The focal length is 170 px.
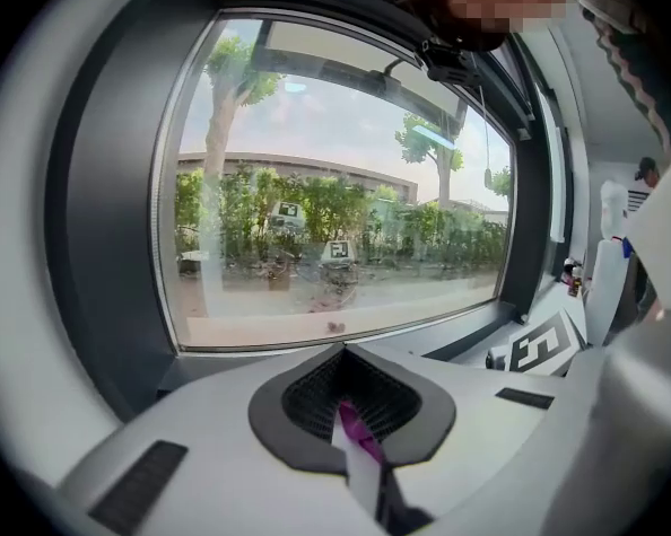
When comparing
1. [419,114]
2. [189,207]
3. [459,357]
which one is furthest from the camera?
[459,357]

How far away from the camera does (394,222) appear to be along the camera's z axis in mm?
271

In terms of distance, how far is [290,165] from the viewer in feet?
0.657

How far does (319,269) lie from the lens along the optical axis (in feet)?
0.823

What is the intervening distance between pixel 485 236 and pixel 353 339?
452mm

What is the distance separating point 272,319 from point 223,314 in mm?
74

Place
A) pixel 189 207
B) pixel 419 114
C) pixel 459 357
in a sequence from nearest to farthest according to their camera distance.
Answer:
1. pixel 189 207
2. pixel 419 114
3. pixel 459 357

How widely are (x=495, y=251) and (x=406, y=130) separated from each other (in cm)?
46.4

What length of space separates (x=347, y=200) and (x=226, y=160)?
17.2cm

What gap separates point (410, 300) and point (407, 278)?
0.175ft

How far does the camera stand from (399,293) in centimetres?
31.3

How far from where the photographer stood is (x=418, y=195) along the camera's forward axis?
273mm

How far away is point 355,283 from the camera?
276mm

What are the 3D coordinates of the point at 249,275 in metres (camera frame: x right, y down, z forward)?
(-0.119, 0.011, 0.222)

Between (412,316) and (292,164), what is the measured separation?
14.02 inches

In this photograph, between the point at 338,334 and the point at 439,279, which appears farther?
the point at 439,279

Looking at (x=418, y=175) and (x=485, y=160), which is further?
(x=485, y=160)

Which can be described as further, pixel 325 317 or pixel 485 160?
pixel 485 160

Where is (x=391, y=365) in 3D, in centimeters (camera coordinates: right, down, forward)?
(2.6, 4.7, 7.4)

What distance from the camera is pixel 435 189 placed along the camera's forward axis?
28.2 centimetres

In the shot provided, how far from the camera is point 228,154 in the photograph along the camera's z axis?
0.173 metres

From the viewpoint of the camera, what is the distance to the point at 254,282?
227 millimetres

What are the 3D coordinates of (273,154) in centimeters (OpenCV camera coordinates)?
(-8.1, -14.8, 19.0)
